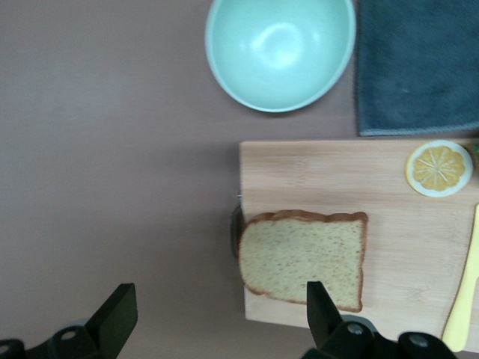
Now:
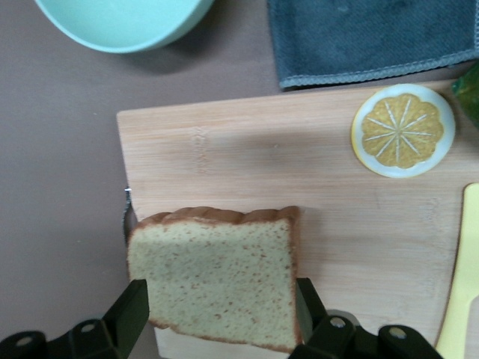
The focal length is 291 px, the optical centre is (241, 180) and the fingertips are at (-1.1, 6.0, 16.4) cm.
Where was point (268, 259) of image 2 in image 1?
[345, 246]
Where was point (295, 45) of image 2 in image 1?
[372, 109]
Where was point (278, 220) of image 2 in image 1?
[355, 220]
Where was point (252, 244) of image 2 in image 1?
[335, 235]
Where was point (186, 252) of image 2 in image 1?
[287, 240]
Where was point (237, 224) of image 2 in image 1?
[326, 222]
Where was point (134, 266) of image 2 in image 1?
[244, 249]
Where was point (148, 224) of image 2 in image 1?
[260, 220]
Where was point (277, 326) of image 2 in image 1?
[346, 292]
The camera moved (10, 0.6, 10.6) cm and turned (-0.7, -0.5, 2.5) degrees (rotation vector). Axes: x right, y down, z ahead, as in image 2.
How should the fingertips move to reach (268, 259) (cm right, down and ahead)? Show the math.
Same point in image 1: (345, 246)
Lens distortion: small
With the camera's turn undone = (345, 246) rotated by (0.7, 0.5, -2.5) degrees = (350, 238)
Disparity in x = 350 − 268 = 82 px
Pixels from centre = 350 − 241 = 109 px
Depth = (focal length × move right − pixels from centre × move ahead) / disparity = (291 × 10 − 109 × 10.6) / 82 = (2910 − 1155.4) / 82 = 1754.6 / 82 = 21.4 cm
Right of the camera = (x − centre x) × depth / focal length = (268 − 241) × 21.4 / 291 = 2.0 cm
Down from the camera = (y − centre y) × depth / focal length = (259 − 180) × 21.4 / 291 = 5.8 cm
Offset = (right, down, depth) − fingertips = (2.0, 5.8, 21.4) − (-1.1, 6.0, 16.4) = (3.1, -0.2, 5.0) cm
Would closing now pinch that exact spot? no
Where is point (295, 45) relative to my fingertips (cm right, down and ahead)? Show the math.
Same point in image 1: (372, 109)
Lens distortion: small
With the camera's turn undone = (372, 109) rotated by (0.7, 0.5, -2.5) degrees = (372, 99)
Disparity in x = 372 − 295 = 77 px
Pixels from centre = 372 − 241 = 131 px
Depth = (focal length × move right − pixels from centre × move ahead) / disparity = (291 × 10 − 131 × 10.6) / 77 = (2910 − 1388.6) / 77 = 1521.4 / 77 = 19.8 cm
Right of the camera ≈ 3.7 cm
Down from the camera ≈ -9.3 cm
Offset = (right, down, depth) − fingertips = (3.7, -9.3, 19.8) − (-1.1, 6.0, 16.4) = (4.8, -15.3, 3.4) cm
Would closing now pinch that exact spot? no
